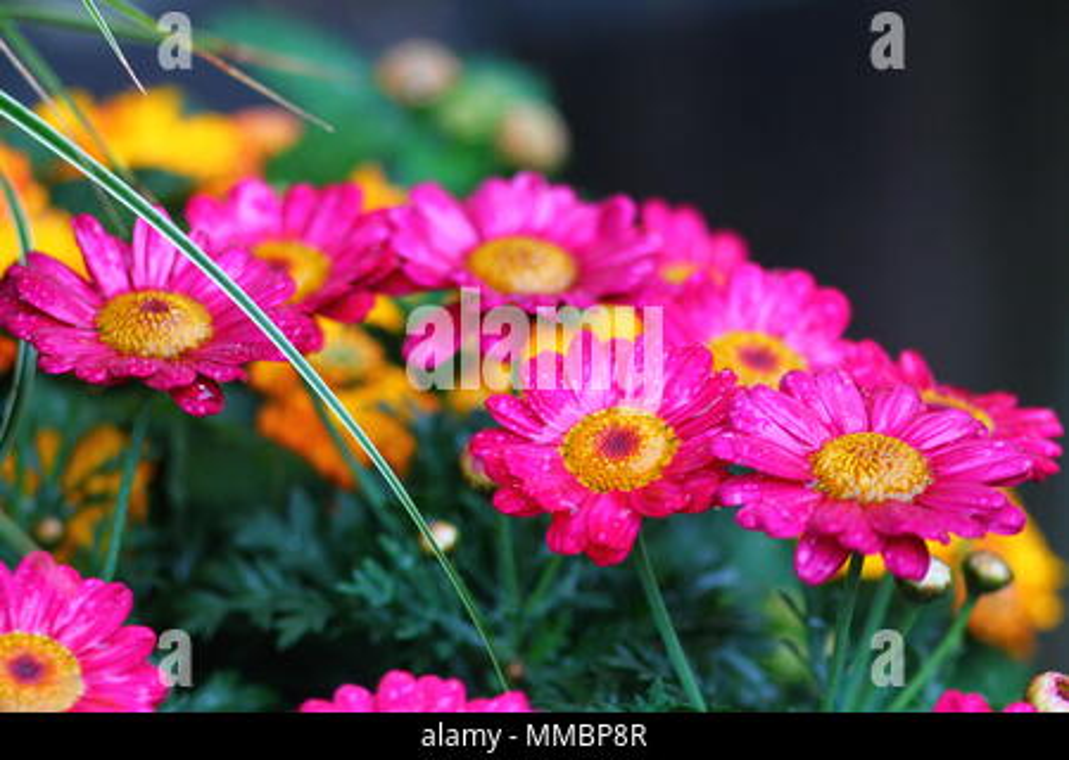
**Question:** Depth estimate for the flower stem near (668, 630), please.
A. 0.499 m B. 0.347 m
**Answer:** B

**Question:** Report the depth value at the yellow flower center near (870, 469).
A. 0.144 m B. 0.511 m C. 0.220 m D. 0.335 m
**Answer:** D

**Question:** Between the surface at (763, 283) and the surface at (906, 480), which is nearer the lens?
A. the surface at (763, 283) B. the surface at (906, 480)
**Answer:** B

